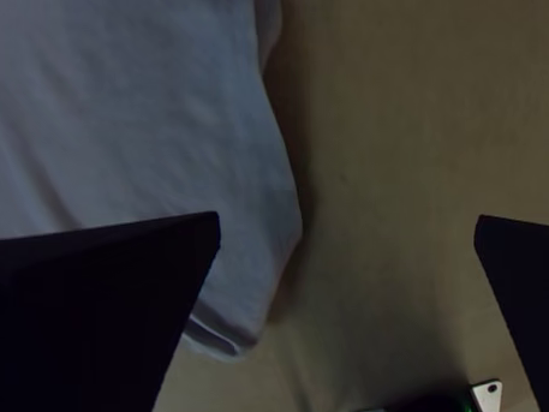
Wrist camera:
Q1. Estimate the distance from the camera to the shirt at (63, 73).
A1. 20 cm

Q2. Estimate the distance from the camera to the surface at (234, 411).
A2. 29 cm

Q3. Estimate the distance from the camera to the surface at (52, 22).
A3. 19 cm

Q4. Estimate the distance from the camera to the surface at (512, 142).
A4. 20 cm

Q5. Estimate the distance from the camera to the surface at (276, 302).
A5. 24 cm

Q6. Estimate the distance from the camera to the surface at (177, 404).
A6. 29 cm

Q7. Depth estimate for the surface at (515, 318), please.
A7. 8 cm

